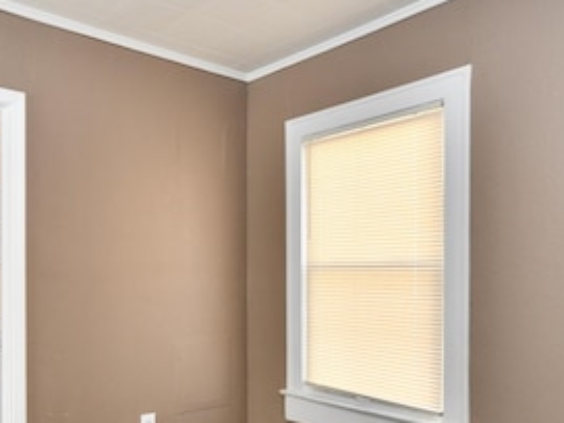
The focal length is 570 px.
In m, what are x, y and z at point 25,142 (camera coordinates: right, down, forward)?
(-1.22, -0.33, 2.62)

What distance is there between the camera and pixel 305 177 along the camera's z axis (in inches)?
132

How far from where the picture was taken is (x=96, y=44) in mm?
2978

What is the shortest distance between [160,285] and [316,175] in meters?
1.08

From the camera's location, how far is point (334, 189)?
322 cm

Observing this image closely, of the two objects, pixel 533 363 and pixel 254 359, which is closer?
pixel 533 363

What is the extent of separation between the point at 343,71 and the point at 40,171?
1.66 meters

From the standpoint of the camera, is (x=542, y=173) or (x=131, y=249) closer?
(x=542, y=173)

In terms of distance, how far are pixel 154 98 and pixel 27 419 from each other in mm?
1843

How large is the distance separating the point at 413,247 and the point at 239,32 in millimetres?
1432

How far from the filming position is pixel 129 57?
123 inches

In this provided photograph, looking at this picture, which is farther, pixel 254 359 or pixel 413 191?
pixel 254 359

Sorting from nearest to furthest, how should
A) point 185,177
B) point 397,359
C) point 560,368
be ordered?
point 560,368 < point 397,359 < point 185,177

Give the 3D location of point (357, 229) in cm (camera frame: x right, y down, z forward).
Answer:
(37, 11, 308)

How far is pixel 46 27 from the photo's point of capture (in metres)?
2.78

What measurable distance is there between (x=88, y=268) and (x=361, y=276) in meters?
1.43

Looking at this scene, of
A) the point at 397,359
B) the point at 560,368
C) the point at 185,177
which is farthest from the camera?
the point at 185,177

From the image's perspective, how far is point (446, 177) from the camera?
2.71 meters

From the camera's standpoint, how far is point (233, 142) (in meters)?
3.64

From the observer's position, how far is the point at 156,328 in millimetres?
3083

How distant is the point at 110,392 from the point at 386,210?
171 cm

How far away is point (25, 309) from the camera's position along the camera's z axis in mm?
2529

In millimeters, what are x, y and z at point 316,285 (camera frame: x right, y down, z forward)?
(176, 432, 3265)
